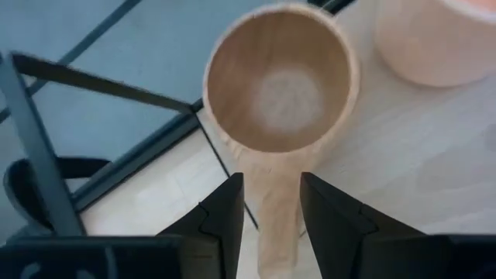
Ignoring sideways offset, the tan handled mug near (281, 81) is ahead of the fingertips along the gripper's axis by 8.7 centimeters.
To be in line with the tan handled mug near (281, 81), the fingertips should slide 1.2 centimeters to the right.
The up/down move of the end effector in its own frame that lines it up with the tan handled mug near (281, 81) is 3.5 centimeters up.
